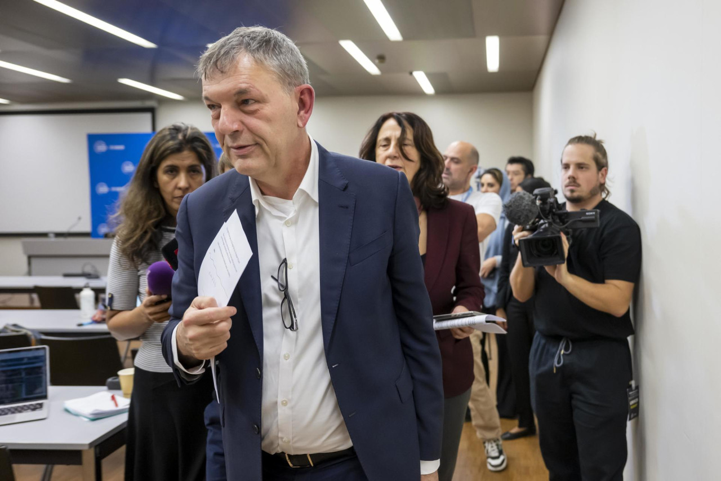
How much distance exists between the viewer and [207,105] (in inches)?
47.9

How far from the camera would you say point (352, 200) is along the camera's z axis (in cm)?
122

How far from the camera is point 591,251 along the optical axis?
2283mm

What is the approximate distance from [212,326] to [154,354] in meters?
0.98

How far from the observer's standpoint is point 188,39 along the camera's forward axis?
6812 millimetres

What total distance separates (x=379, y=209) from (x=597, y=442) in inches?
62.2

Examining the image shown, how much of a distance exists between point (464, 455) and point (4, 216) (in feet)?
35.9

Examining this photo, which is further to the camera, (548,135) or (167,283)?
(548,135)

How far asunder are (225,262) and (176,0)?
5024mm

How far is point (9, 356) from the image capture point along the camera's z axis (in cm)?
222

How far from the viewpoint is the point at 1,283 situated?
6277mm

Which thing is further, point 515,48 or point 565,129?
point 515,48

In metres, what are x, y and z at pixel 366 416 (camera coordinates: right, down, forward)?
(0.01, 0.36, 1.19)

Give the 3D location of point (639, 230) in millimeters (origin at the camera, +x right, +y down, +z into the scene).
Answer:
(1098, -40, 2305)

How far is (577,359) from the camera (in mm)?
2283

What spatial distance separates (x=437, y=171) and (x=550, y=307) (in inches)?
31.3

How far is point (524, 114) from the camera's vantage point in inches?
413

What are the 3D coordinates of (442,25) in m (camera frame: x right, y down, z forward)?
(0.88, -2.30, 6.29)

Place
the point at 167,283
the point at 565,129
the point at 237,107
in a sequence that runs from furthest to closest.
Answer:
the point at 565,129 → the point at 167,283 → the point at 237,107

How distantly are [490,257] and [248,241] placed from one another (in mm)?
3267

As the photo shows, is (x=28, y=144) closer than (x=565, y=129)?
No

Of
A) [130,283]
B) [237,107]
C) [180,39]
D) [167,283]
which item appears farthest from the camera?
[180,39]

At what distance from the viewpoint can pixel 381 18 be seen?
19.6ft
